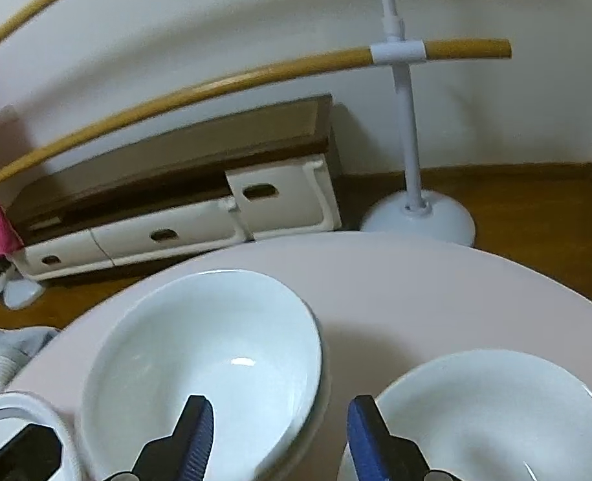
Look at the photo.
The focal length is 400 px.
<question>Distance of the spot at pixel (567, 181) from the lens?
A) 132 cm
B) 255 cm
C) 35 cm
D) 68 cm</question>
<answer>A) 132 cm</answer>
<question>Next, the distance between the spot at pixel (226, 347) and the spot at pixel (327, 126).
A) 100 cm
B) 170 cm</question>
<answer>A) 100 cm</answer>
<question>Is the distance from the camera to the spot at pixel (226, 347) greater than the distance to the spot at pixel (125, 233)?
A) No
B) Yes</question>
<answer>A) No</answer>
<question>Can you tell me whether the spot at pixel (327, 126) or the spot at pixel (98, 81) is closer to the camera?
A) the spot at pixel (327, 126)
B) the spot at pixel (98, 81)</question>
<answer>A) the spot at pixel (327, 126)</answer>
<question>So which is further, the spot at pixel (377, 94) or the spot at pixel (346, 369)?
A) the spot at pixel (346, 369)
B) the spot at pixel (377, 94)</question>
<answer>B) the spot at pixel (377, 94)</answer>
